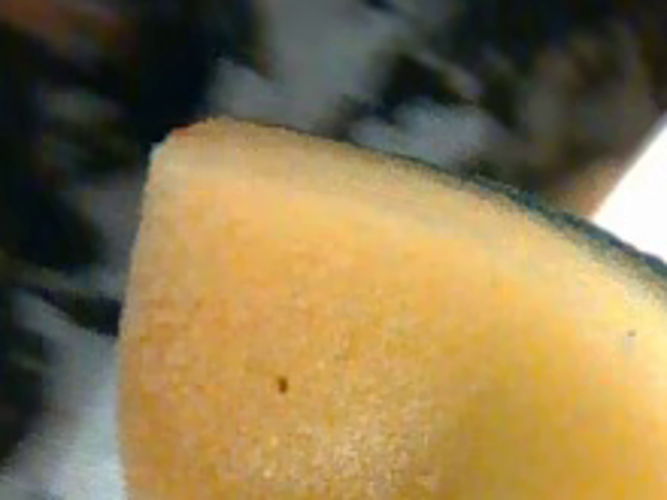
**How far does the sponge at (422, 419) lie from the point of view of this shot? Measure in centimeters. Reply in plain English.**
Somewhere near 7 cm.

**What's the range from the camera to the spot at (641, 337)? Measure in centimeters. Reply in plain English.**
Close to 7 cm.

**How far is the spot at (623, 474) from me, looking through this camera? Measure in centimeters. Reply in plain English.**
Roughly 7 cm.

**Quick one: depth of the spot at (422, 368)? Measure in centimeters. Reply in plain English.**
It's 7 cm away.

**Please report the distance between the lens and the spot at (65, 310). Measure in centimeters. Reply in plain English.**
Looks like 11 cm.

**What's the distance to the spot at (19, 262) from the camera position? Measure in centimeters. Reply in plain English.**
Roughly 10 cm.

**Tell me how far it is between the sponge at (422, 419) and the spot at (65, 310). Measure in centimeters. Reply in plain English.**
Estimated: 5 cm.

